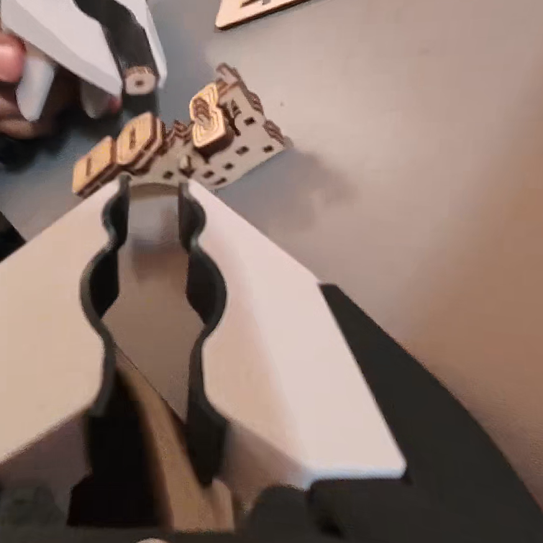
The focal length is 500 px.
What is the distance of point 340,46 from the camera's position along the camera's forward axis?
178 millimetres

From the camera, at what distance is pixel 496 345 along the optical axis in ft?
0.42

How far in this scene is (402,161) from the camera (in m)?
0.15

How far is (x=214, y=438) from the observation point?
7.5cm

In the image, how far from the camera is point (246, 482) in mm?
77

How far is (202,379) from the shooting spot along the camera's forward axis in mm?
77

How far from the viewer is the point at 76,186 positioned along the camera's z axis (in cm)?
17.4

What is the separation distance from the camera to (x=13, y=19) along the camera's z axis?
0.17 meters

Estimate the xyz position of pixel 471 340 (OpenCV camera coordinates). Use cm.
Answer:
(4.3, 1.5, 13.0)

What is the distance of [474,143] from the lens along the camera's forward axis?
143mm
